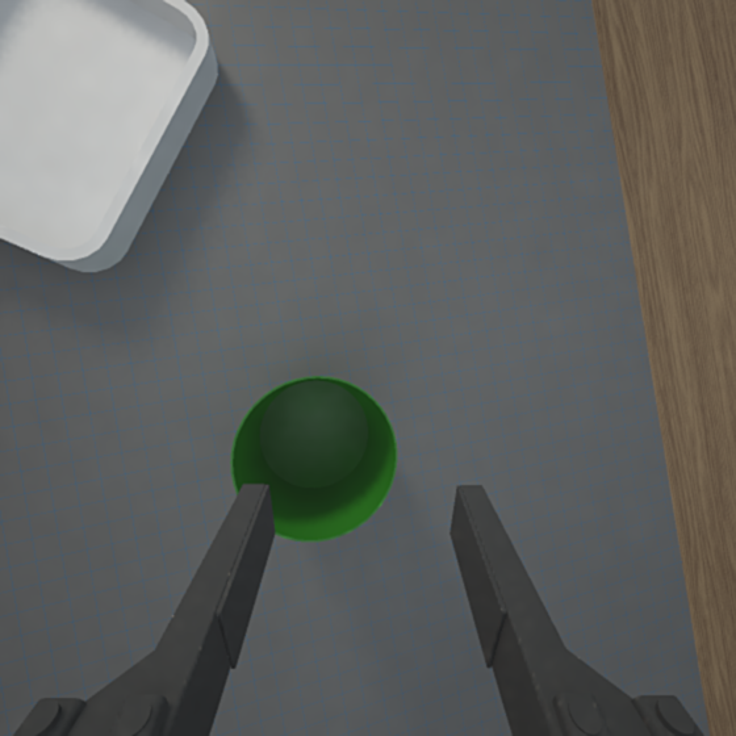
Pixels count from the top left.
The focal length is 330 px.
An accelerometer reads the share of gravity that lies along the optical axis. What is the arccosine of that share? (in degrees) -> Approx. 10°.
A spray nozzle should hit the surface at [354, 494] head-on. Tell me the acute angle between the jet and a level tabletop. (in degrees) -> Approx. 2°.
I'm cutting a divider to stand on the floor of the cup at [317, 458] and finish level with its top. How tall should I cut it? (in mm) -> Approx. 84 mm.
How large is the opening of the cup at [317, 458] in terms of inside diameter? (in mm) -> Approx. 96 mm.
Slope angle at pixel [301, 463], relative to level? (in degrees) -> Approx. 0°.
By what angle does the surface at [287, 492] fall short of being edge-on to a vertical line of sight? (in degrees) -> Approx. 3°.
